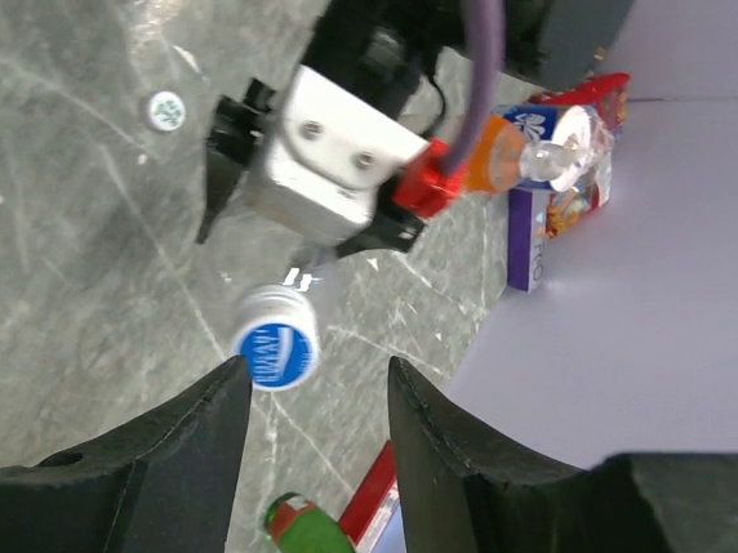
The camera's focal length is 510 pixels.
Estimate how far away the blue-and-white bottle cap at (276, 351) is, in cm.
17.3
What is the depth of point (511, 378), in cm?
77.1
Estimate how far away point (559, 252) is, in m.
0.82
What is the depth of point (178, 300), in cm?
45.6
